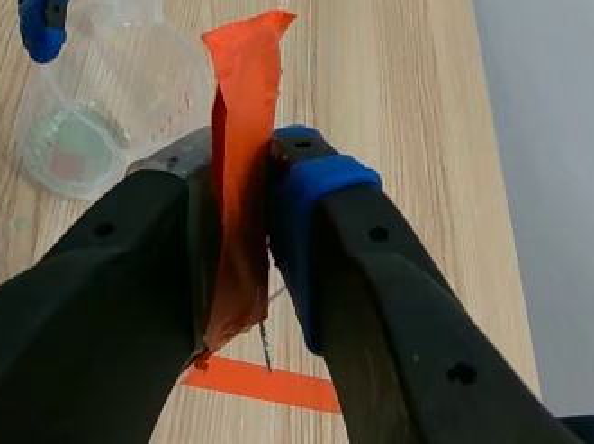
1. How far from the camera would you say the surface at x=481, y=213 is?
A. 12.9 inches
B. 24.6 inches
B
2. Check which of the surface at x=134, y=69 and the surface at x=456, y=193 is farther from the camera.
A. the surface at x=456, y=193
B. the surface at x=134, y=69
A
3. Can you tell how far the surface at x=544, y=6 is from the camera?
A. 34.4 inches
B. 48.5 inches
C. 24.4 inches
A
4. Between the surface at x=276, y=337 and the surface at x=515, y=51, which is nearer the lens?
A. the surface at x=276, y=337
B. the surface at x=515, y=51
A
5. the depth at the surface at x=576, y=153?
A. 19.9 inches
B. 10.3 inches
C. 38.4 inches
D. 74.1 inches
C
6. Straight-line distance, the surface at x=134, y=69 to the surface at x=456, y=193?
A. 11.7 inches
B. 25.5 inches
A
